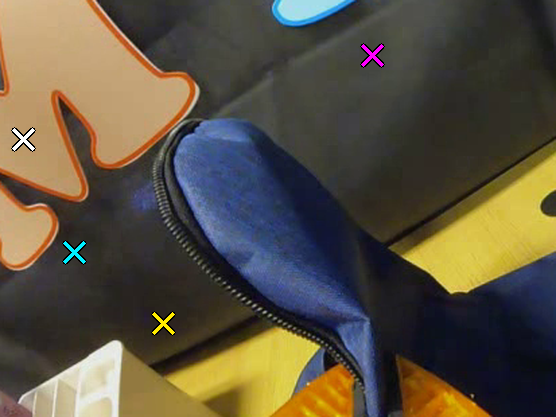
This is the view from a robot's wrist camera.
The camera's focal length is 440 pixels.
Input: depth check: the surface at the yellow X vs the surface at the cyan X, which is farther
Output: the surface at the yellow X
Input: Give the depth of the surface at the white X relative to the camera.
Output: about 45.5 centimeters
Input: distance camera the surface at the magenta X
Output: about 42.7 centimeters
